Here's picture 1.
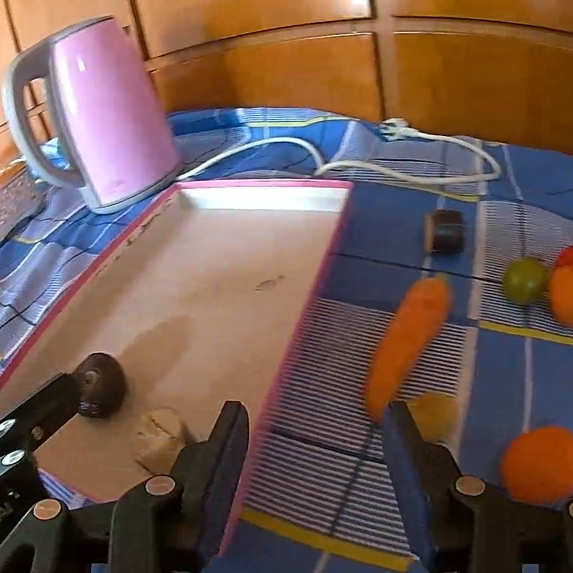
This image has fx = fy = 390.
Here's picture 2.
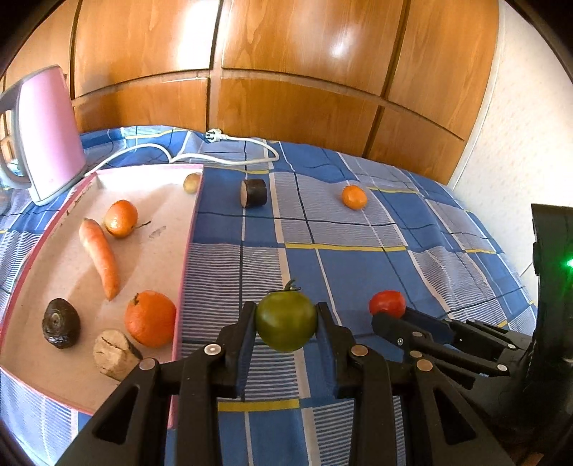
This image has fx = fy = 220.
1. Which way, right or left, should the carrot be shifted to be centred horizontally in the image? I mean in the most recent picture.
right
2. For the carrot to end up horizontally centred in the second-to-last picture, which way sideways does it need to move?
left
